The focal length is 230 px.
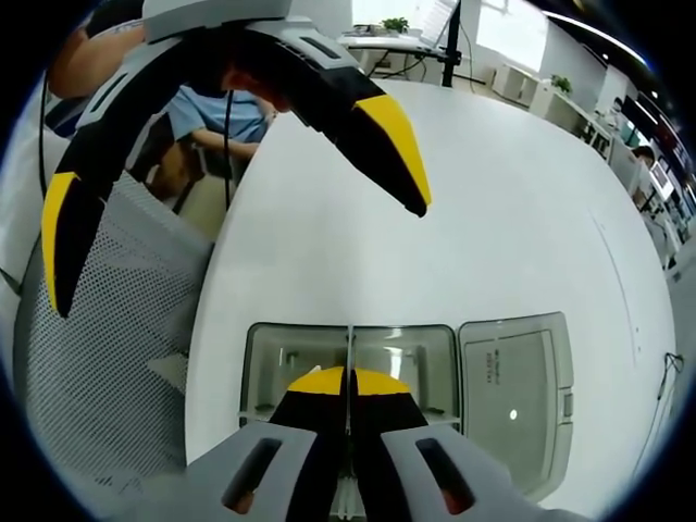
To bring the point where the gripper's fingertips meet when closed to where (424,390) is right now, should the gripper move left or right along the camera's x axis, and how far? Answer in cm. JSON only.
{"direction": "right", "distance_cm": 4.8}

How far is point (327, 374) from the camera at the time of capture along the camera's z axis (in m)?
0.098

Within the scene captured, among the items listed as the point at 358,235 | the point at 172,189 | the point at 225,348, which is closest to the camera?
the point at 225,348

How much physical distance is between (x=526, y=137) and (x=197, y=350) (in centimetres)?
65.5

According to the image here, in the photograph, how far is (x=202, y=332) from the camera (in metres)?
0.161

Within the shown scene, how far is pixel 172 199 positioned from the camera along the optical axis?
1.273 m

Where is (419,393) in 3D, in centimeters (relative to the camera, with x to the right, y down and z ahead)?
(4.9, 8.7, 13.6)

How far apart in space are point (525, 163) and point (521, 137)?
0.432 ft

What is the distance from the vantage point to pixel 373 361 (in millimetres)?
149

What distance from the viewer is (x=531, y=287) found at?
17.1cm

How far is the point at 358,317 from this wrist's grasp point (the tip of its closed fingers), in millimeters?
48

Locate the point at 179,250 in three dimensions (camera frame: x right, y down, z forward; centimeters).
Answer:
(-15.7, -1.5, 17.3)

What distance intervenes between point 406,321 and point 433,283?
0.040 meters

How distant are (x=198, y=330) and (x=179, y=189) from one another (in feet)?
5.540

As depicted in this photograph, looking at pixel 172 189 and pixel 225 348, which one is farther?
pixel 172 189

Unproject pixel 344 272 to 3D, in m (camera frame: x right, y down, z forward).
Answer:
(-0.004, 0.005, 0.186)

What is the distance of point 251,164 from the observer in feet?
0.878

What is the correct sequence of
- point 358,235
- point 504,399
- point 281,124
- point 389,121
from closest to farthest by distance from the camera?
point 389,121
point 504,399
point 358,235
point 281,124

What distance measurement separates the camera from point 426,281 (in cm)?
18.0

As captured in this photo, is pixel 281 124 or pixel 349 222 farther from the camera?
pixel 281 124

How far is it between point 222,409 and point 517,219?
346 mm

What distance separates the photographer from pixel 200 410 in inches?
5.05

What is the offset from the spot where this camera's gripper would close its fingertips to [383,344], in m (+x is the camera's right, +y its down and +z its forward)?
(0.020, -0.007, 0.029)

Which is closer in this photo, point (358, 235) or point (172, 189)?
point (358, 235)

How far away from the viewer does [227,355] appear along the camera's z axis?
0.153m

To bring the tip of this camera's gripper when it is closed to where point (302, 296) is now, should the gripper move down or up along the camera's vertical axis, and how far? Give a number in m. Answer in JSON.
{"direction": "up", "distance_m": 0.038}

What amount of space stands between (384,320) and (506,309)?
110mm
